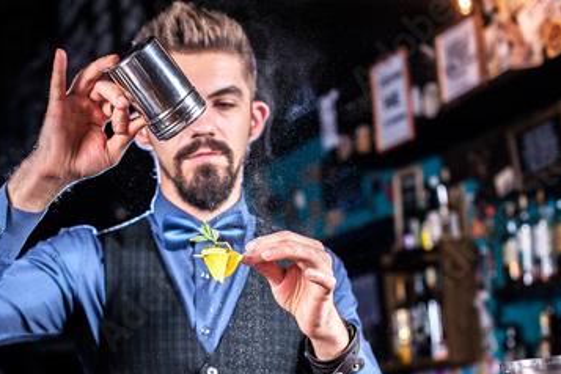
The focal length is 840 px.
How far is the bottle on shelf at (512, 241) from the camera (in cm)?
373.8
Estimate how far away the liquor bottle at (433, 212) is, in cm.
403.5
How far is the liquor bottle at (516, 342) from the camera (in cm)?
386.7
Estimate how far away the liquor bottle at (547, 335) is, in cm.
369.9
